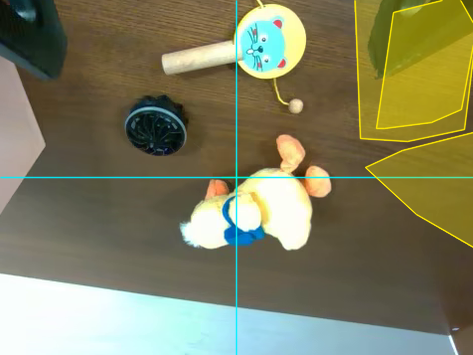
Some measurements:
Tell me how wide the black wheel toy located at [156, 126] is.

5.1 centimeters

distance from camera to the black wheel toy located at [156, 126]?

26.7 centimeters

